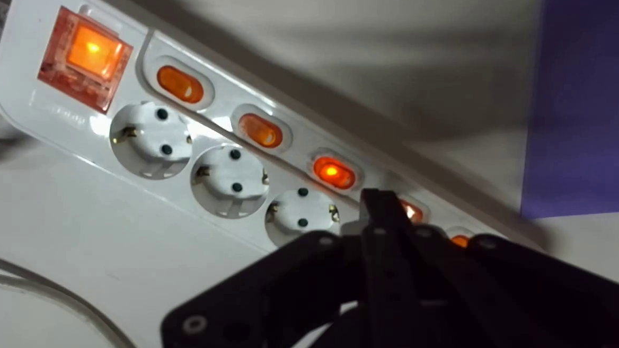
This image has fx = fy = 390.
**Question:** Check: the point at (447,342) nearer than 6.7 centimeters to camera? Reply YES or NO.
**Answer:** NO

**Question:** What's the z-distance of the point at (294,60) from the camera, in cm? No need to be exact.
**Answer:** About 21 centimeters.

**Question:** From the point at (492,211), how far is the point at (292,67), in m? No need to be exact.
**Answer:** Somewhere around 0.15 meters.

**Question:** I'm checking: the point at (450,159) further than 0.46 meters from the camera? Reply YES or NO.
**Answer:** NO

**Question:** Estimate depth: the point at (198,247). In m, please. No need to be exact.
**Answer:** Around 0.25 meters.

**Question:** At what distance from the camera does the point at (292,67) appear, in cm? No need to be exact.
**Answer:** About 21 centimeters from the camera.

